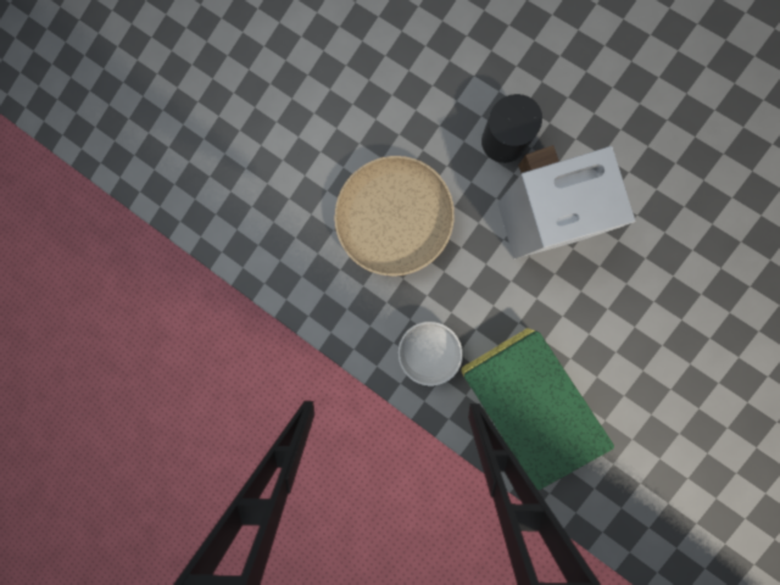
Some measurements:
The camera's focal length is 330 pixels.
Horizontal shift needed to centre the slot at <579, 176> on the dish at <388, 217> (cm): 13.4
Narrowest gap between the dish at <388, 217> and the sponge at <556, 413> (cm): 9.6
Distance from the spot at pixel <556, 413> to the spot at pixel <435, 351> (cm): 11.0
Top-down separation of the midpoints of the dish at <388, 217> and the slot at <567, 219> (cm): 12.7
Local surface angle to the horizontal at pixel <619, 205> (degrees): 0
